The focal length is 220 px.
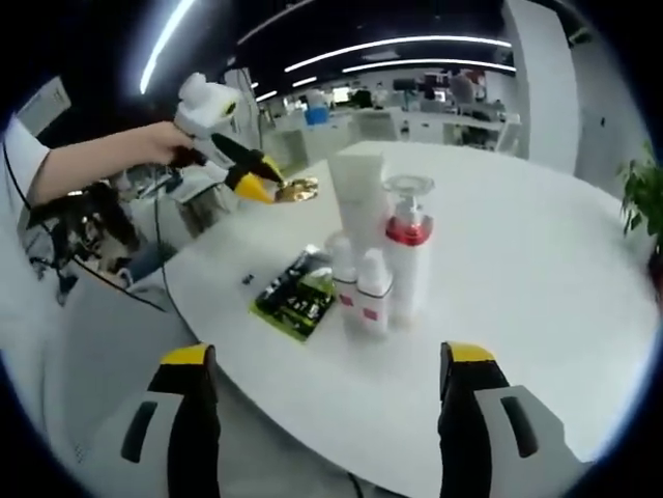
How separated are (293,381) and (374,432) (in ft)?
0.349

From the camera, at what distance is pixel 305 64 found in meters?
3.429

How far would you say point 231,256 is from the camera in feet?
1.469

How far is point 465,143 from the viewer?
245.6cm

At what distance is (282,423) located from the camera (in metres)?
0.173

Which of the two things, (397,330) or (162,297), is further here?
(162,297)

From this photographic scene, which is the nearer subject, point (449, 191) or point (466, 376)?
point (466, 376)

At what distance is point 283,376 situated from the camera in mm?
221

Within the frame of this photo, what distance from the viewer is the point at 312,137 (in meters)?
2.723

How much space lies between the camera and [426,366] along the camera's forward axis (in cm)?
19.5

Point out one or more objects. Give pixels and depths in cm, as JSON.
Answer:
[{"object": "bottles", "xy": [377, 254], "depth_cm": 18.3}]

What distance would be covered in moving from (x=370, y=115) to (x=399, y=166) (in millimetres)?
1486

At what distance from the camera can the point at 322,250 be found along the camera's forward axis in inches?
15.64

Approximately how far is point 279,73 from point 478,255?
17.176 ft

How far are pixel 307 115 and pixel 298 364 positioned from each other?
324.5 cm

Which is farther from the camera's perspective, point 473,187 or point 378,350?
point 473,187

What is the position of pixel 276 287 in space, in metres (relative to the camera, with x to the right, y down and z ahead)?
(-0.083, 0.060, 0.339)

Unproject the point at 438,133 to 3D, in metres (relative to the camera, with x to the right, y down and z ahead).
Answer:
(1.154, -1.221, 1.845)
